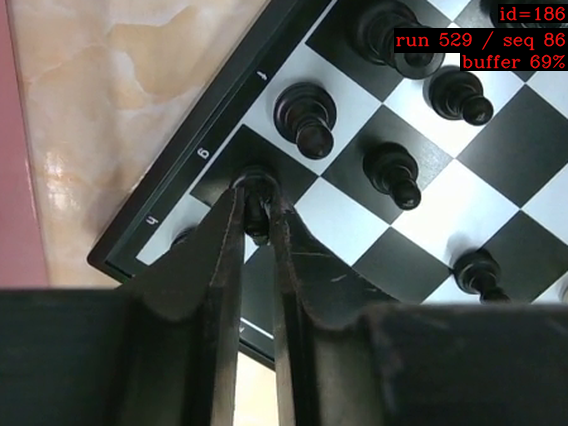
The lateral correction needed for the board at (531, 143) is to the right.
